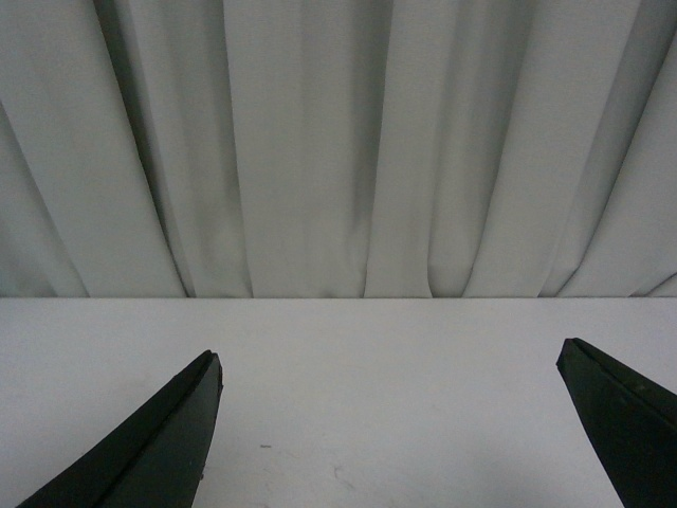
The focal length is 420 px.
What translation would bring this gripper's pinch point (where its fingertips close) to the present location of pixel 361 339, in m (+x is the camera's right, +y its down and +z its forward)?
(0.019, 0.072, 0.398)

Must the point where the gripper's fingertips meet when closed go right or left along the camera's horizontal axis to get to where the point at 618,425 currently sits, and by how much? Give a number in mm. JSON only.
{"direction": "right", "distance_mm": 45}

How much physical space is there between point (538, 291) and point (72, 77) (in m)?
0.562

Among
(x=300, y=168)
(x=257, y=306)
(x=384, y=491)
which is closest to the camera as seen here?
(x=384, y=491)

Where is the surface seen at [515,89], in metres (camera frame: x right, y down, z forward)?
(0.169, -0.162, 0.400)

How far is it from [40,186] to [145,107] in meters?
0.151

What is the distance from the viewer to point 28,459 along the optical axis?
1.201 feet

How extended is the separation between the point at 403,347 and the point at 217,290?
0.251 metres

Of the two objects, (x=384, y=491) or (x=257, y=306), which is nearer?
(x=384, y=491)

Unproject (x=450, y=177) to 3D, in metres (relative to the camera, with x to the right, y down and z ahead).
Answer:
(0.118, -0.087, 0.446)

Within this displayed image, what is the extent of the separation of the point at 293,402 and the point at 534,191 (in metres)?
0.328

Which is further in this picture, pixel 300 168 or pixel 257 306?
pixel 257 306

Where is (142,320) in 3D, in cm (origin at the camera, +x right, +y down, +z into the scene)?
(-24.7, 7.7, 52.6)

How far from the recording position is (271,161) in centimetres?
42.5

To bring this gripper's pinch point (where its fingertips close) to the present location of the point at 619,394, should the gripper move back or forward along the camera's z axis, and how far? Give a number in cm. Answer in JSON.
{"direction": "back", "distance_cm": 2.3}

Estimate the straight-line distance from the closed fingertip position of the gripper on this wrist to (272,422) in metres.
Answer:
0.332

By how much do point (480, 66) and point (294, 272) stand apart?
302mm

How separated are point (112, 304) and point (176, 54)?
0.337 metres

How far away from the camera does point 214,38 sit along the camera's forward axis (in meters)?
0.376

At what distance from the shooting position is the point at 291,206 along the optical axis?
1.511ft

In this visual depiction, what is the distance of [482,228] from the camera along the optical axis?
48.5 centimetres

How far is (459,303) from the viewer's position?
55.4cm

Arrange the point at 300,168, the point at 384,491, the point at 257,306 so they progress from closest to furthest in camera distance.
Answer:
the point at 384,491, the point at 300,168, the point at 257,306

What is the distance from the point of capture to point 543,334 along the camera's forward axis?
504mm

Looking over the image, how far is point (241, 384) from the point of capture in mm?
437

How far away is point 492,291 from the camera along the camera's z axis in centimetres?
54.1

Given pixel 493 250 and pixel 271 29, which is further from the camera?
pixel 493 250
